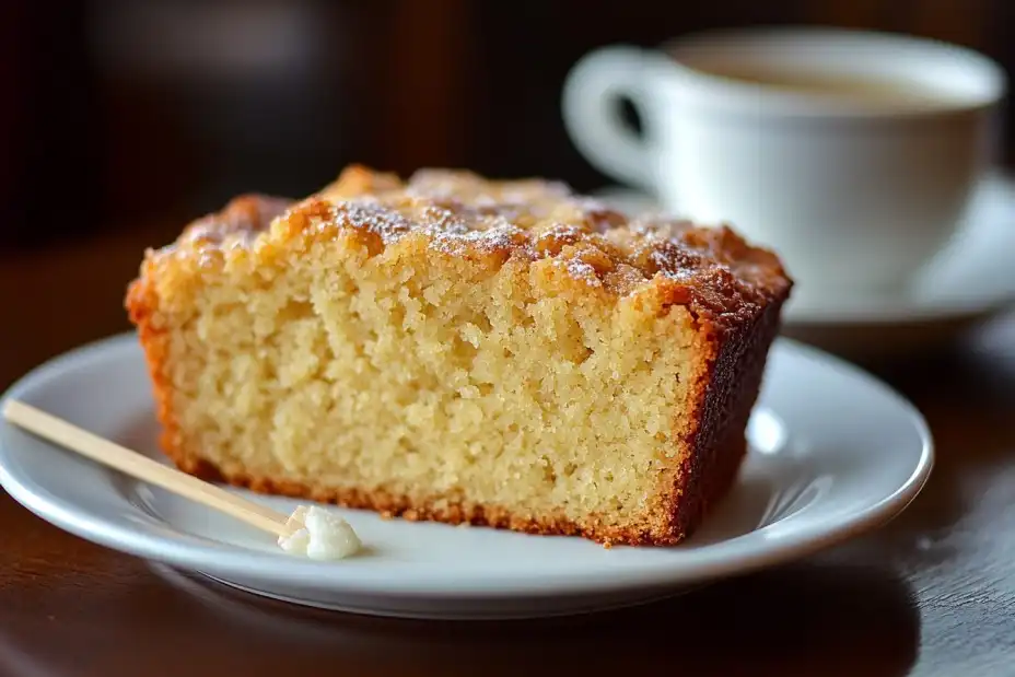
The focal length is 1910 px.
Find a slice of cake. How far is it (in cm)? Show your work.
Position in the image: (461, 352)
Edges: (132, 319), (761, 374)
Span in pixels = √((761 − 132)² + (374 − 319)²) = 631 px
Real span ≈ 11.3 cm
Distance from the camera = focal length × real span ÷ span in pixels = 1910 × 11.3 ÷ 631 = 34.2 cm
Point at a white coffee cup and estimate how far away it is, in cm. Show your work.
Position in the image: (798, 142)
Edges: (562, 106), (982, 168)
Span in pixels = √((982 − 562)² + (168 − 106)²) = 425 px
Real span ≈ 10.3 cm
Distance from the camera = focal length × real span ÷ span in pixels = 1910 × 10.3 ÷ 425 = 46.3 cm
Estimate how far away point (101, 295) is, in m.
0.475
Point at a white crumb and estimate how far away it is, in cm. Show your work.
Position in the image: (319, 535)
Edges: (287, 525), (361, 544)
Span in pixels = √((361 − 287)² + (544 − 525)²) = 76 px
Real span ≈ 1.3 cm
Distance from the camera = focal length × real span ÷ span in pixels = 1910 × 1.3 ÷ 76 = 32.7 cm
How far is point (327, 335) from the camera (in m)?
0.349
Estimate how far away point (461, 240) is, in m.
0.338
